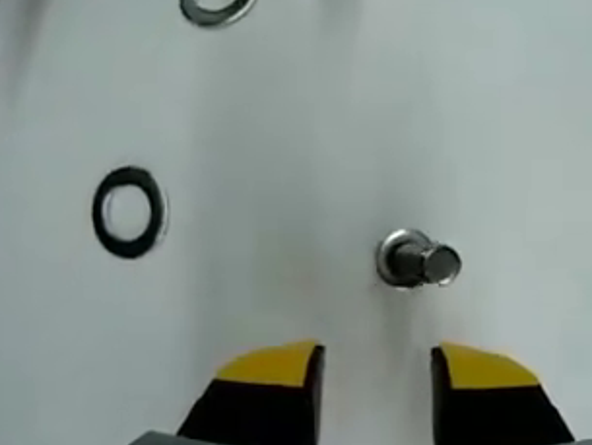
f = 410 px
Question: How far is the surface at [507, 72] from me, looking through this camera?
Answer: about 13.9 cm

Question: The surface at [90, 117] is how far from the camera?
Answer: about 16.0 cm

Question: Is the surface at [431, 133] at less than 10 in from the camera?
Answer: yes

